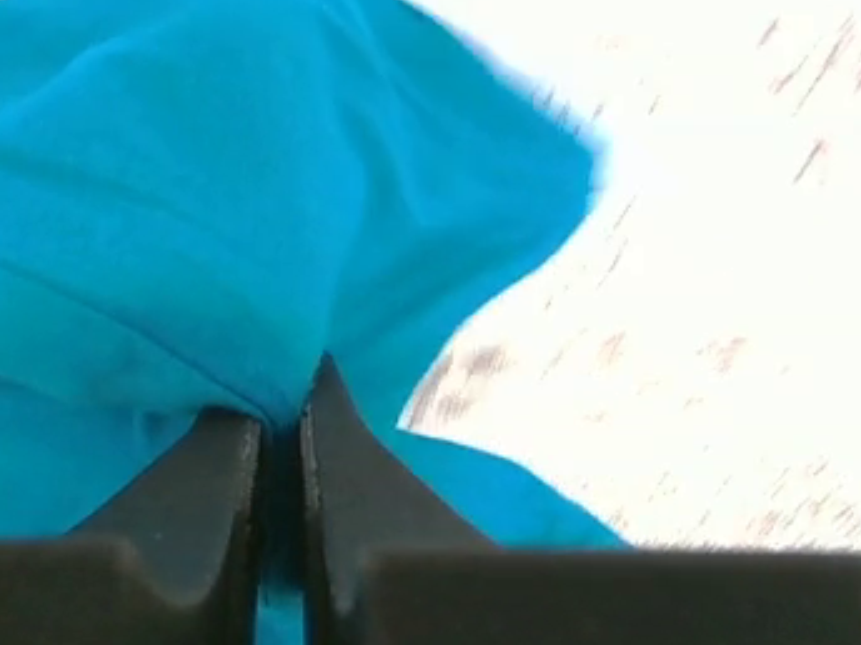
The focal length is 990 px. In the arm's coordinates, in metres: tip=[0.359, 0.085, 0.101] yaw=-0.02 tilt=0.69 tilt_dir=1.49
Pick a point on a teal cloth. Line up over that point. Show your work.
Teal cloth: at (1, 273)
Spot straight below the gripper: (271, 252)
Gap right in the image ≈ -0.042 m
Gap up in the image ≈ 0.015 m (measured parallel to the ground, though from here the point appears below the landing spot)
Image right, in the arm's axes = (cos(yaw), sin(yaw)) = (cos(-0.02), sin(-0.02)) = (1.000, -0.020)
Image up, in the arm's axes = (-sin(yaw), cos(yaw)) = (0.020, 1.000)
Move = gap right * image right + gap up * image up = -0.042 * (1.000, -0.020) + 0.015 * (0.020, 1.000) = (-0.042, 0.016) m
Target = tip + move = (0.359, 0.085) + (-0.042, 0.016) = (0.317, 0.101) m
Length of the move = sqrt((-0.042)^2 + 0.016^2) = 0.045 m
Already lined up (within 0.02 m)? 0.045 >= 0.02, so no
